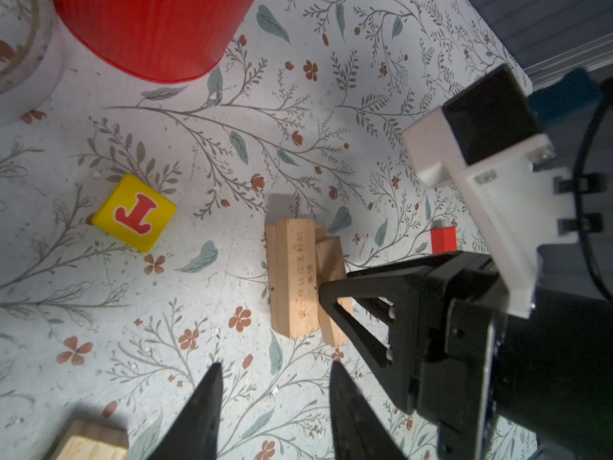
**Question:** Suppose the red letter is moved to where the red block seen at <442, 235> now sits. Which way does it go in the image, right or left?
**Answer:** Right

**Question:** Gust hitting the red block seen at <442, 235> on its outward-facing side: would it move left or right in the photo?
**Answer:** Left

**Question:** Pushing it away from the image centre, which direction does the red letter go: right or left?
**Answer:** Left

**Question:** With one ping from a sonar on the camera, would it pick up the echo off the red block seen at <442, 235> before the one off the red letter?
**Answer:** No

